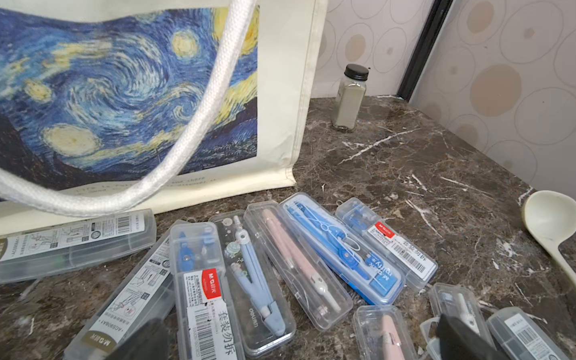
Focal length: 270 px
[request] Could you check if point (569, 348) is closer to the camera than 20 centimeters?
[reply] nope
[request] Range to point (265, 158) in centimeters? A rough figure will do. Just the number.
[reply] 33
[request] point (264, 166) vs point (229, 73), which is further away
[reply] point (264, 166)
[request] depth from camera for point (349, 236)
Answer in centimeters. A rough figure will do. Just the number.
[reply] 31
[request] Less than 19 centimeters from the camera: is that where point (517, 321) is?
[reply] nope
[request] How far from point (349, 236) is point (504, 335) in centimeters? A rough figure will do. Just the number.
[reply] 17
